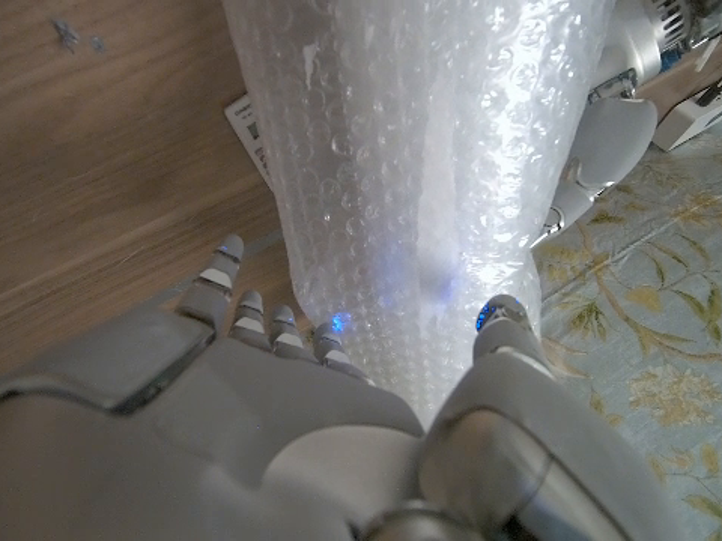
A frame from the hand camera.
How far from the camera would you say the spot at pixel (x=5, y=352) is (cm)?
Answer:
28.4 cm
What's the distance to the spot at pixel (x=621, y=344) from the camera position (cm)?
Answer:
48.6 cm
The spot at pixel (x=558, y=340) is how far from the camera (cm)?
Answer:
50.6 cm
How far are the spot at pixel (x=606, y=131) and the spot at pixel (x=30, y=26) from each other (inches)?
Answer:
12.8 in
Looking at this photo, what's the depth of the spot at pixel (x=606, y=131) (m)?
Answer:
0.224 m
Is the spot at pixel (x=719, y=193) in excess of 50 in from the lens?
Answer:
No
